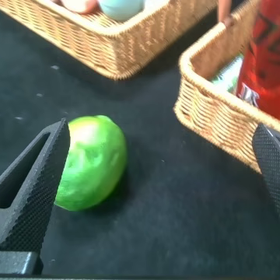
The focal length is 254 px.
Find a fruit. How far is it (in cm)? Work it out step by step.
Pixel: (90, 163)
Edge pixels: (85, 208), (102, 115)
Size in the image = √((102 - 85)² + (208 - 115)²) = 95 px
Actual size ≈ 7.9 cm
Distance from the camera = focal length × actual size / size in the image = 254 × 7.9 / 95 = 21.1 cm
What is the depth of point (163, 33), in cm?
32.9
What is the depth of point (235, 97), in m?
0.207
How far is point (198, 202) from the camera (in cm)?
23.0
